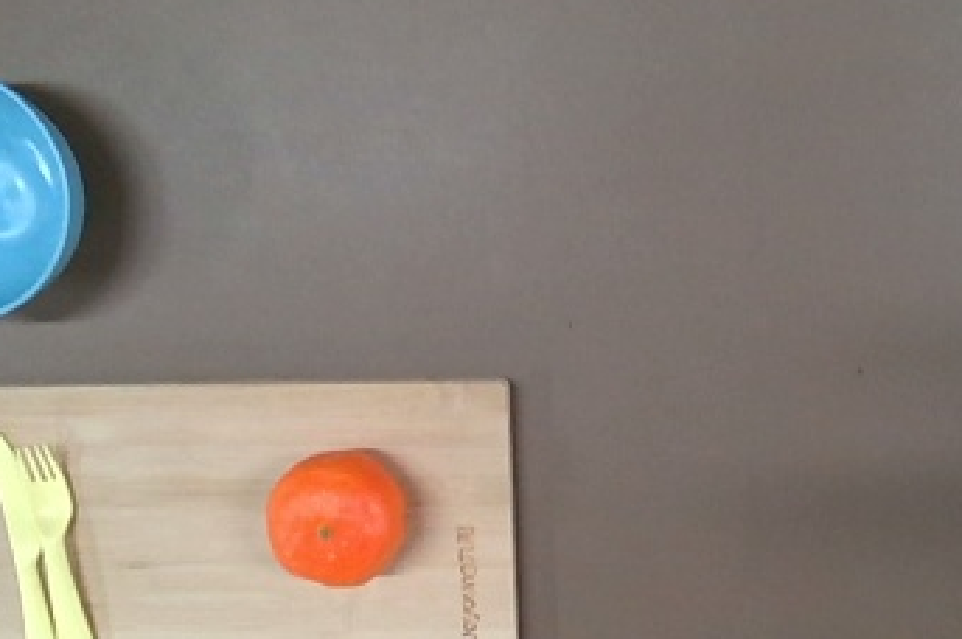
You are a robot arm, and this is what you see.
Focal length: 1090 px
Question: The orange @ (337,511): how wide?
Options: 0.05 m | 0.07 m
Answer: 0.07 m

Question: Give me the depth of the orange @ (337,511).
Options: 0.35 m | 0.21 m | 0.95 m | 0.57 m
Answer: 0.57 m

